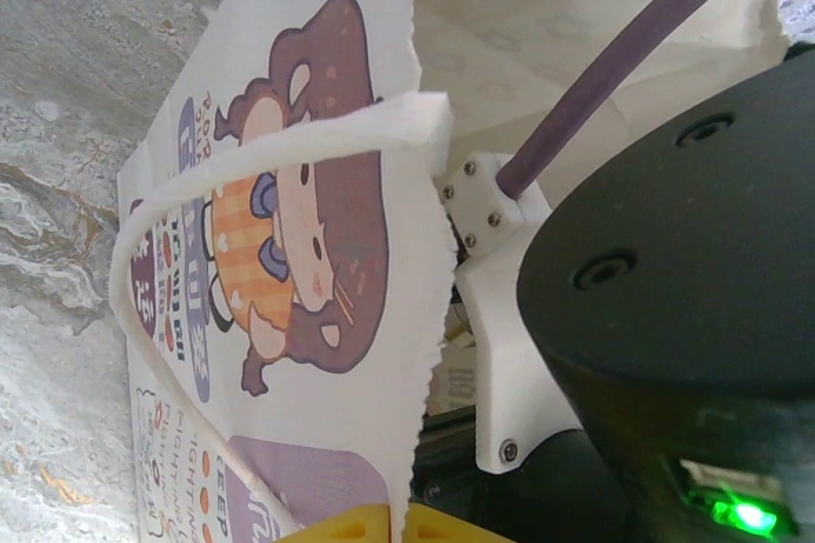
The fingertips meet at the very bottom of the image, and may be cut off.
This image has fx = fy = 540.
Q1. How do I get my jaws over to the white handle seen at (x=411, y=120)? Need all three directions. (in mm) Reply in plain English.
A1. In the end effector's own frame, reaching the white handle seen at (x=411, y=120) takes a move of 3 millimetres right, 66 millimetres up and 11 millimetres forward.

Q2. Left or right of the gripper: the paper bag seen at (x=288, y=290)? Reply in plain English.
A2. The paper bag seen at (x=288, y=290) is positioned to the gripper's left.

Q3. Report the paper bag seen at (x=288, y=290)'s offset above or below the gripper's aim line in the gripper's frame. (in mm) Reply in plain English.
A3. The TCP, moving up or down in the gripper's own frame to center on the paper bag seen at (x=288, y=290), needs to go 28 millimetres up.

